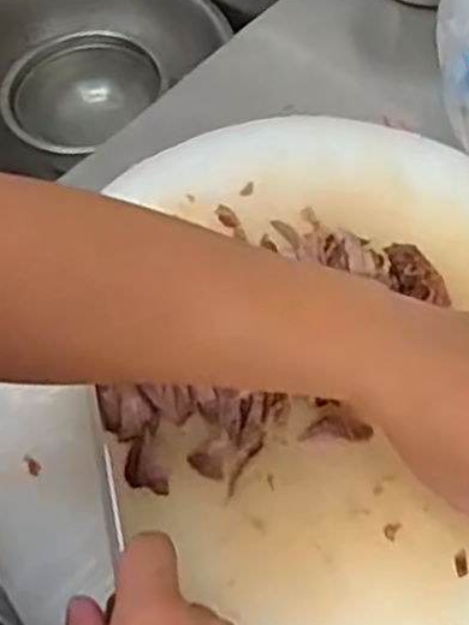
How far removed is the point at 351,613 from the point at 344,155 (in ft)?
0.880

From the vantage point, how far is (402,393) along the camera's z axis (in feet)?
1.145

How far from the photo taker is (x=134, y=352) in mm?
326

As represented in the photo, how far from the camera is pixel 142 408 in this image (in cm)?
45.7

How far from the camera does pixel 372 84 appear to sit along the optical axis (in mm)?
754

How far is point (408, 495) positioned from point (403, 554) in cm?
2.8

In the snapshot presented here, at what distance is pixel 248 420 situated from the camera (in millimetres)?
452

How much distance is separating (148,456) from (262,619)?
0.094 metres

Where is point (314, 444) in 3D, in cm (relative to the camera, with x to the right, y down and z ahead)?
(4.4, 6.8, 45.8)

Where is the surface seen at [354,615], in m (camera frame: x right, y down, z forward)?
(0.059, 0.141, 0.419)

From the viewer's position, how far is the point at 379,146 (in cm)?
53.4

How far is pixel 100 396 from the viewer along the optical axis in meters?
0.460

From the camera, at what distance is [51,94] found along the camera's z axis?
1085 mm

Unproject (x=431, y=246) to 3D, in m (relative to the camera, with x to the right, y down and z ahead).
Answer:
(0.124, -0.041, 0.509)

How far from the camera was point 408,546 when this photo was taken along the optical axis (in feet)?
1.411
